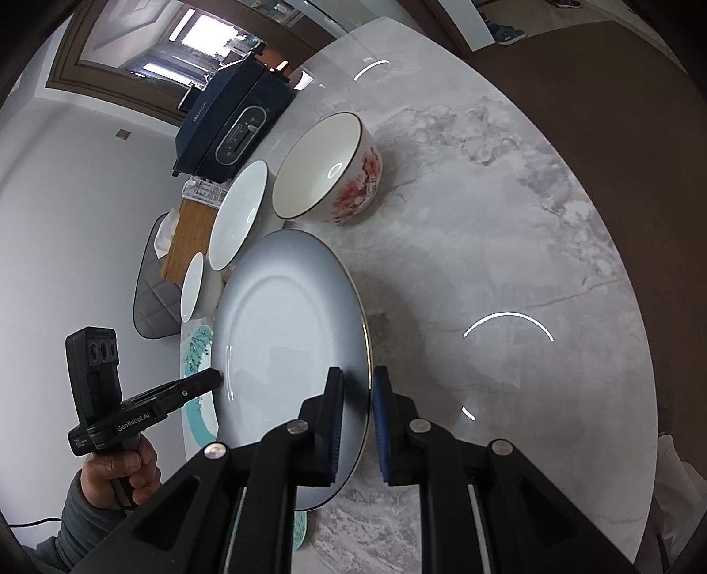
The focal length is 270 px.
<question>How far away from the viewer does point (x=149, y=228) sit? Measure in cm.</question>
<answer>Depth: 106 centimeters.</answer>
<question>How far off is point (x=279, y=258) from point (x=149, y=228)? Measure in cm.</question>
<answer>About 138 centimeters, straight-line.</answer>
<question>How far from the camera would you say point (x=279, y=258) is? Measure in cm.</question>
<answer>Around 17 centimeters.</answer>
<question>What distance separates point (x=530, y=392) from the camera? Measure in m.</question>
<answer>Roughly 0.13 meters.</answer>
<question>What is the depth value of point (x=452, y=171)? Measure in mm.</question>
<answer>It's about 195 millimeters away.</answer>
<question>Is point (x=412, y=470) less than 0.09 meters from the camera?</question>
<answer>Yep.</answer>
